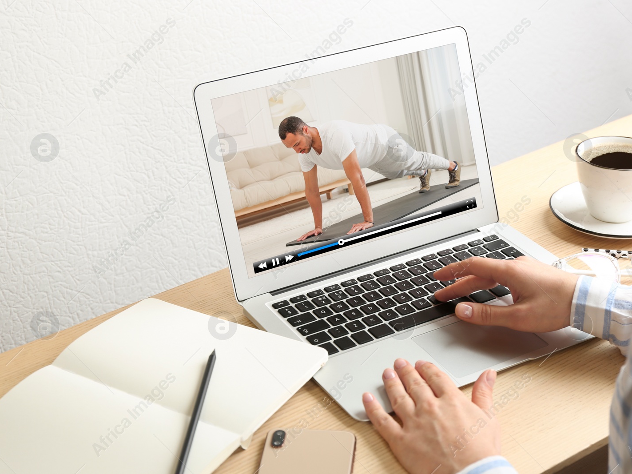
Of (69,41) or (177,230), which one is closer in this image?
(69,41)

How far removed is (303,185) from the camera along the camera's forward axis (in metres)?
0.73

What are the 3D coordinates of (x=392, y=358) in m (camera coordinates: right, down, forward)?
(0.09, 0.14, 0.62)

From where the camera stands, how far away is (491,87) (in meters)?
1.80

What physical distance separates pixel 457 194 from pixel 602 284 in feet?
0.79

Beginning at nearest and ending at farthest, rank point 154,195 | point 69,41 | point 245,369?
point 245,369 < point 69,41 < point 154,195

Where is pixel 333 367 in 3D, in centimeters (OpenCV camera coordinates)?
(2, 15, 61)

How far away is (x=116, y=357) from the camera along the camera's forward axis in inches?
24.6

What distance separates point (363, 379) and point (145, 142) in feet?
3.44

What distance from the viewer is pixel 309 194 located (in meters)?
0.73

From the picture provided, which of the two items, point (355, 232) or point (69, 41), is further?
point (69, 41)

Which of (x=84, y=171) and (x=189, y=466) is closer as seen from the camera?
(x=189, y=466)

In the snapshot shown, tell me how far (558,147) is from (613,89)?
3.96 ft

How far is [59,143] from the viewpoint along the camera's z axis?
1.30 m

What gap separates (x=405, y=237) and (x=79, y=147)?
94 cm

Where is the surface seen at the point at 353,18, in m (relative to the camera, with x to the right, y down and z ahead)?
(0.11, -0.63, 1.51)

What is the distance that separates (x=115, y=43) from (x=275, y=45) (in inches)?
16.6

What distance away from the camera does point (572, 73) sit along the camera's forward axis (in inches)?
75.6

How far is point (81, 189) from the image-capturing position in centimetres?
137

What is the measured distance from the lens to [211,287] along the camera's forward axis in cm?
81

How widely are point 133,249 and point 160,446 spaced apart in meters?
1.10

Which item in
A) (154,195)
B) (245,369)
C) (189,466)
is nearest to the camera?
(189,466)

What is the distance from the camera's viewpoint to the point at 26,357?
696 millimetres
